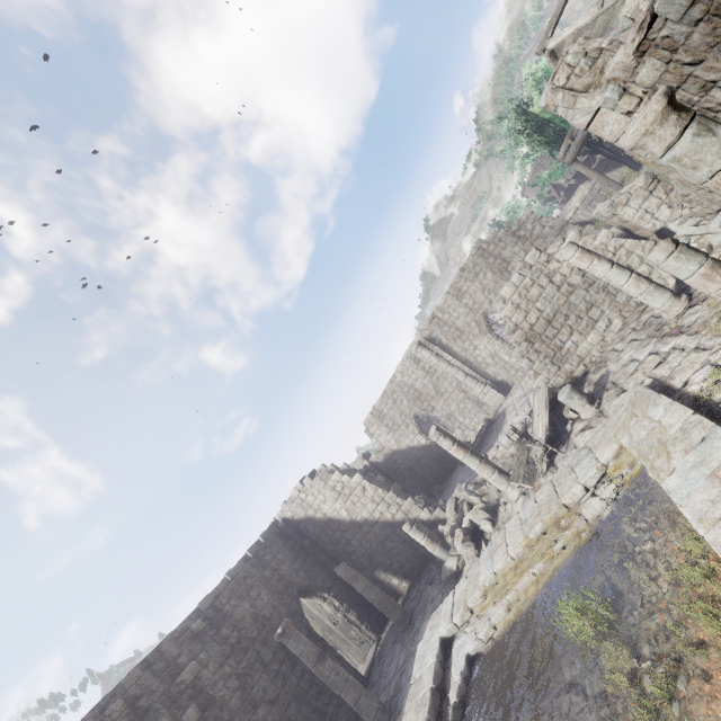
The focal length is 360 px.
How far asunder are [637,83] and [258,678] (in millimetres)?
19027

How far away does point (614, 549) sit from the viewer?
676 centimetres

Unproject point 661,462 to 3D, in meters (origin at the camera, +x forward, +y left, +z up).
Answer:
(6.09, -5.09, -1.72)

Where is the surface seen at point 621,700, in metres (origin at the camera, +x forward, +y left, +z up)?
(4.91, -3.55, -4.62)

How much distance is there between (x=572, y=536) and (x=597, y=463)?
1780 mm

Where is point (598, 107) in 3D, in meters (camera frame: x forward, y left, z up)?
(7.45, -4.92, 5.22)

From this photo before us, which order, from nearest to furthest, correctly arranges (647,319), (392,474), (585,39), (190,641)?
(585,39) → (647,319) → (190,641) → (392,474)

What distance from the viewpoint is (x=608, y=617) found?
5938mm

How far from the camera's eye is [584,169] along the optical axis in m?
20.4

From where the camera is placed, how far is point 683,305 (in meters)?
9.36

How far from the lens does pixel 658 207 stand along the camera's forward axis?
1145 centimetres

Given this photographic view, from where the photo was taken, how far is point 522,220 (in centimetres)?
2133

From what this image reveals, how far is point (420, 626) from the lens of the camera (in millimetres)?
12305

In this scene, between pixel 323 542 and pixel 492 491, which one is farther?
pixel 323 542

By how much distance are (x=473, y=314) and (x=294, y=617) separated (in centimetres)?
1871

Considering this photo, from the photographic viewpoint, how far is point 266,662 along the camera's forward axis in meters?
12.7

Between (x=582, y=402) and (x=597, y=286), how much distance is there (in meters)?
4.71

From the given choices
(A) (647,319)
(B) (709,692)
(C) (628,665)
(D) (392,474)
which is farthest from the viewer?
(D) (392,474)

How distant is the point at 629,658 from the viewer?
509 centimetres

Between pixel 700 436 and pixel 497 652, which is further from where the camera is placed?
pixel 497 652

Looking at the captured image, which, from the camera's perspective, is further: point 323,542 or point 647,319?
point 323,542

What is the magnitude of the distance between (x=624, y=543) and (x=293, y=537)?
15.0m

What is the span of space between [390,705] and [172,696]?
6464mm
